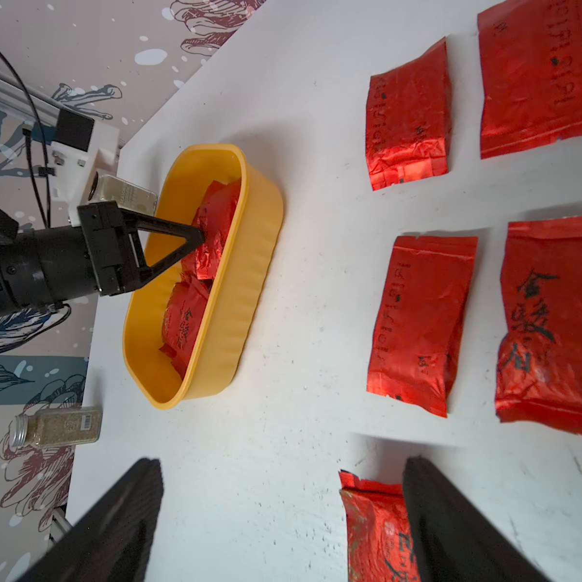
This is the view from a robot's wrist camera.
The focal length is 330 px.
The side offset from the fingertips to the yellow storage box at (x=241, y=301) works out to 3.8 cm left.
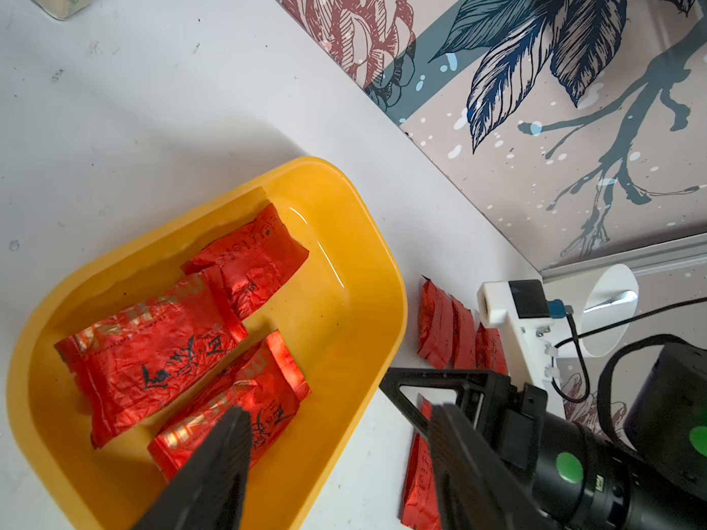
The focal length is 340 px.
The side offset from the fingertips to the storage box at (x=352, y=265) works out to 0.9 cm right.
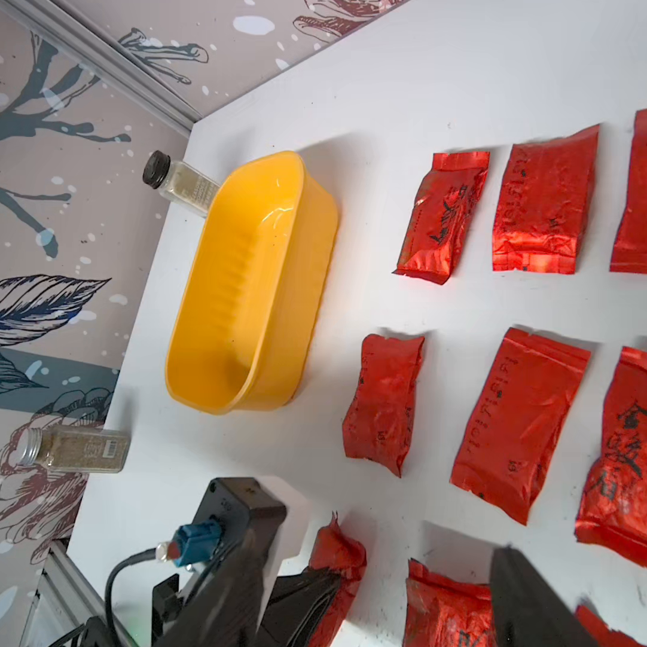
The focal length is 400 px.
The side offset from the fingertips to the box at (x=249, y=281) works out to 15.2 cm left.
